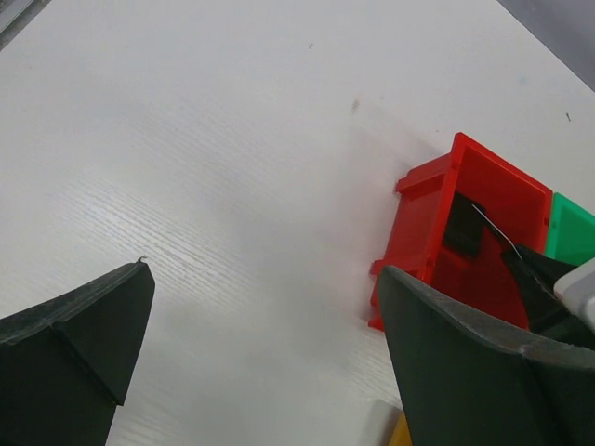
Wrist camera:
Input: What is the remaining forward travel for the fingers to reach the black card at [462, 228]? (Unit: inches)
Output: Looks like 7.0 inches.
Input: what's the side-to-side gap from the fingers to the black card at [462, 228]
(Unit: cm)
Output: 19.3 centimetres to the right to line up with the black card at [462, 228].
